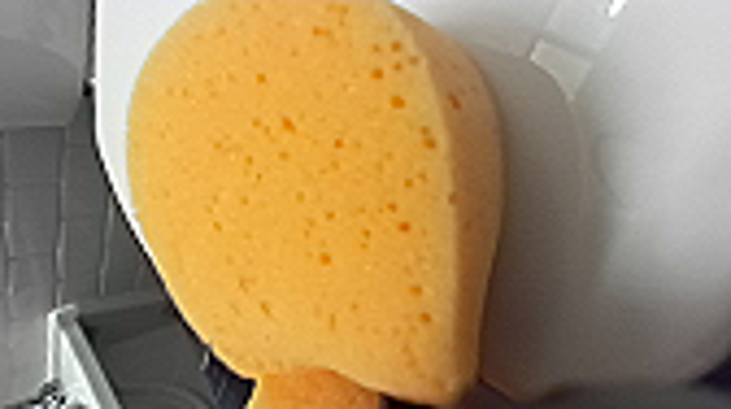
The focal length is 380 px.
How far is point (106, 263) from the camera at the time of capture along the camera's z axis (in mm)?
842

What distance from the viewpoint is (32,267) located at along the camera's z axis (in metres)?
0.732

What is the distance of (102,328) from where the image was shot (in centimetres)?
88.2

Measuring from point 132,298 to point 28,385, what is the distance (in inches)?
11.31

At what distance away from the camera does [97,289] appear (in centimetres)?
86.1

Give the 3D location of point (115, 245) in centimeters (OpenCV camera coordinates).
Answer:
(-52.8, 8.4, 83.4)

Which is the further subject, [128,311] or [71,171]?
[128,311]

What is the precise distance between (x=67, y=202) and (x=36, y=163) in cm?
9.6

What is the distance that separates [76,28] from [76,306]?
0.676m

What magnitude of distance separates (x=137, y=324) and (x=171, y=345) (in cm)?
10.6

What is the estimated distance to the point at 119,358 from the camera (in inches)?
36.18

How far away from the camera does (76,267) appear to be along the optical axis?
796mm

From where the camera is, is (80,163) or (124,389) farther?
(124,389)

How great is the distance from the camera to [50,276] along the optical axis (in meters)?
0.766

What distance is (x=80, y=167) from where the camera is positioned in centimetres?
69.3

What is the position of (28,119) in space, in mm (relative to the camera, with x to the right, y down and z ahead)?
(-399, -108, 460)
